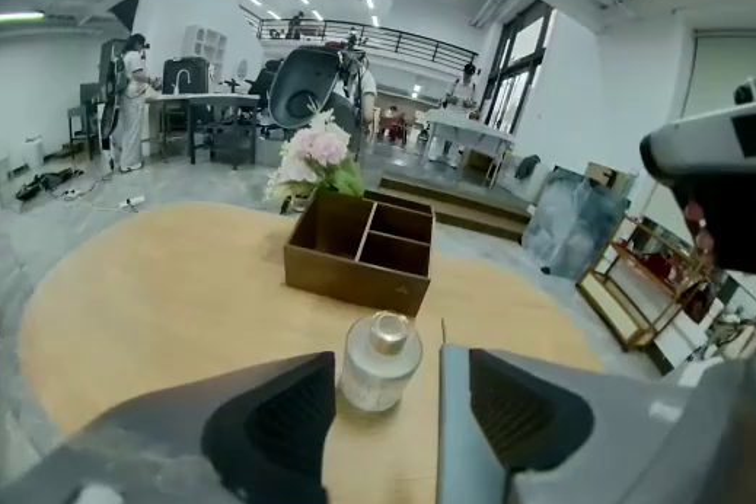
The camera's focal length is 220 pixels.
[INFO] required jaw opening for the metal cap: 31 mm
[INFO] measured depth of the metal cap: 157 mm
